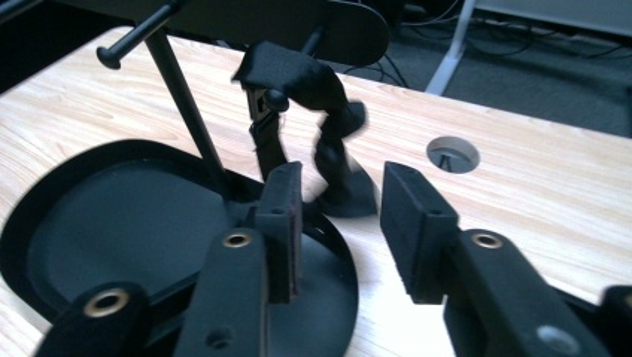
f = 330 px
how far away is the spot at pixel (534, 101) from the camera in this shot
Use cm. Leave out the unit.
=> 131.6
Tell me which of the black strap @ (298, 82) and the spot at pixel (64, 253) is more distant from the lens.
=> spot at pixel (64, 253)
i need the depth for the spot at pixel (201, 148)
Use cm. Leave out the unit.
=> 23.5
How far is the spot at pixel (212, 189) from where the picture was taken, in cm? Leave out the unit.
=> 29.7
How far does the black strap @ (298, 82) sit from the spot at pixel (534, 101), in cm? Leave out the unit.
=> 153.6
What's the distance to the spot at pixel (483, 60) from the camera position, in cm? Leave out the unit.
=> 150.3
